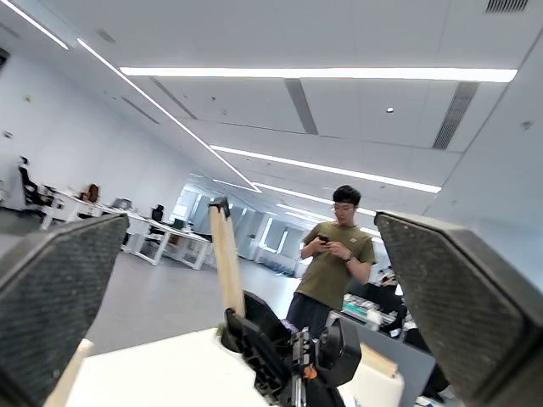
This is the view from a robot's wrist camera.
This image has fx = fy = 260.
Camera distance of the spot at pixel <173, 366>?
(A) 176.0 centimeters
(B) 297.7 centimeters
(C) 104.1 centimeters
(D) 61.5 centimeters
Answer:
D
Who's farther from the camera here, the spot at pixel <472, 292> or the spot at pixel <266, 316>?
(A) the spot at pixel <266, 316>
(B) the spot at pixel <472, 292>
Answer:
A
Checking: how far is the spot at pixel <405, 281> from my camera right now?
(A) 12.3 centimeters
(B) 8.3 centimeters
Answer:
B
Pick the nearer of the spot at pixel <148, 361> and the spot at pixel <204, 339>.
(A) the spot at pixel <204, 339>
(B) the spot at pixel <148, 361>
Answer:
B
Say whether the spot at pixel <81, 233> is located less than 10 centimeters from the camera that shot this.
(A) No
(B) Yes
Answer:
B
Tell me how far it is between the spot at pixel <81, 233> and the spot at pixel <204, 339>.
(A) 123.2 centimeters
(B) 85.2 centimeters
Answer:
B
